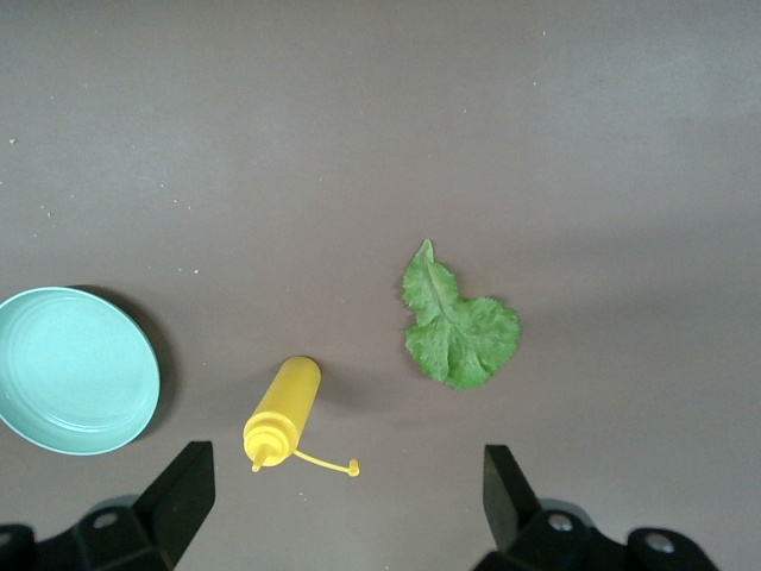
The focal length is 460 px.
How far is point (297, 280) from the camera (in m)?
0.500
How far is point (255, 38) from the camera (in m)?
0.446
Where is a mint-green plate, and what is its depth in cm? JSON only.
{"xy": [73, 369], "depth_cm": 52.1}
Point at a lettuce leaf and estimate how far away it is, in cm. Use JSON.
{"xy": [458, 322], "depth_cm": 49.8}
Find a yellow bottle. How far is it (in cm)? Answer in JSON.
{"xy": [278, 412], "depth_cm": 39.6}
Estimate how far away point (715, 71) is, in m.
0.452
